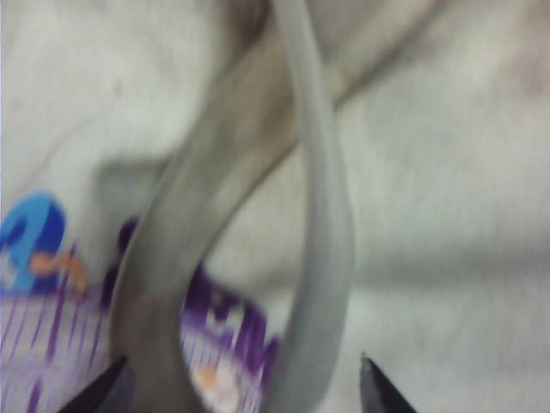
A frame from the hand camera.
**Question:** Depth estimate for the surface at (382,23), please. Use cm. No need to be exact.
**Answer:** The surface at (382,23) sits about 13 centimetres away.

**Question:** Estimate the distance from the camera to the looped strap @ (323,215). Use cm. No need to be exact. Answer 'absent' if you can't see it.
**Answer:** That's 14 centimetres.

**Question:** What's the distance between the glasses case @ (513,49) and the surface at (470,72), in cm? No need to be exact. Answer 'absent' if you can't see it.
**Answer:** absent

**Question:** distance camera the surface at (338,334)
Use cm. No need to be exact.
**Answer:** 15 centimetres from the camera.

